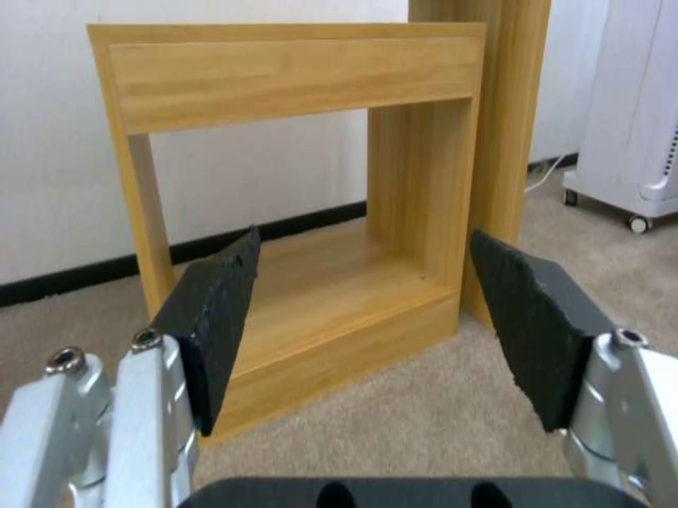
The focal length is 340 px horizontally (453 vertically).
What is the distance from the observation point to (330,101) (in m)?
0.51

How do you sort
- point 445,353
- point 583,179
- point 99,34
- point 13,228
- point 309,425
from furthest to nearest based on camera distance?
point 583,179, point 13,228, point 445,353, point 309,425, point 99,34

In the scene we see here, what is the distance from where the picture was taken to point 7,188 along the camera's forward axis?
2.857 ft

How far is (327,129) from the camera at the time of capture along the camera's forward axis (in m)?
1.20

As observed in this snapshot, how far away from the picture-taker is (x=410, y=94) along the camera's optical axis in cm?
56.1

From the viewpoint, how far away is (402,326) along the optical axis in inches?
27.66

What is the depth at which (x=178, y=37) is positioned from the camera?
40.3cm

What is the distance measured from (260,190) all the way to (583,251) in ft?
3.46

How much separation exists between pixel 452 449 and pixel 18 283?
114.5cm

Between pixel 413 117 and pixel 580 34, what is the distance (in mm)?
1427

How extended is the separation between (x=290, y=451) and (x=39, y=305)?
2.769ft

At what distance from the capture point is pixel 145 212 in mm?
456

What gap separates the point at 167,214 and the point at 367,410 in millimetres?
788

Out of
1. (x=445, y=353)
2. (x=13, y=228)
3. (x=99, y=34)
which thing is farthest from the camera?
(x=13, y=228)

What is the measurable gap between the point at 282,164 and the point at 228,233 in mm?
253

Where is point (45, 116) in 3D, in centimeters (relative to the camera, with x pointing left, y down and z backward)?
(75.3, -26.5, -86.7)

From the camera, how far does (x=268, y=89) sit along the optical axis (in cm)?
46.4

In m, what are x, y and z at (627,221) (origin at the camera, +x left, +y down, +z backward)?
(-1.067, -0.093, -1.253)

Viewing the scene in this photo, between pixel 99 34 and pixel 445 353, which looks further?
pixel 445 353

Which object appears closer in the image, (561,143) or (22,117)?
(22,117)

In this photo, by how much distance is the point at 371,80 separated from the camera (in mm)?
524

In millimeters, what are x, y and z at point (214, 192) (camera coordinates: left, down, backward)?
(402, -150, -1096)

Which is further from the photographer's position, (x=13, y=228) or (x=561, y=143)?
(x=561, y=143)
